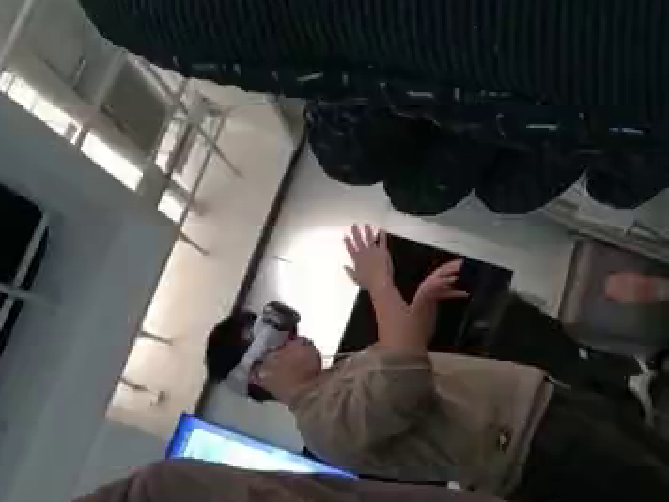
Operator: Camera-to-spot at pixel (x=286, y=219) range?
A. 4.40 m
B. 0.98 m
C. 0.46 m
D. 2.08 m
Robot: A.
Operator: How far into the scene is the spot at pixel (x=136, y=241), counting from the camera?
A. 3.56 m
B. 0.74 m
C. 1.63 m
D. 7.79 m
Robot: A.
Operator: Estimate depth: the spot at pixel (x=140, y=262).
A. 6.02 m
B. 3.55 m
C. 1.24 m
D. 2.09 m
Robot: B.
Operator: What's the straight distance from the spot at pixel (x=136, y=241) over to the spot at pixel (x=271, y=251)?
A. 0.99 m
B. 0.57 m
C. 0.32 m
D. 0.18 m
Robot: A.
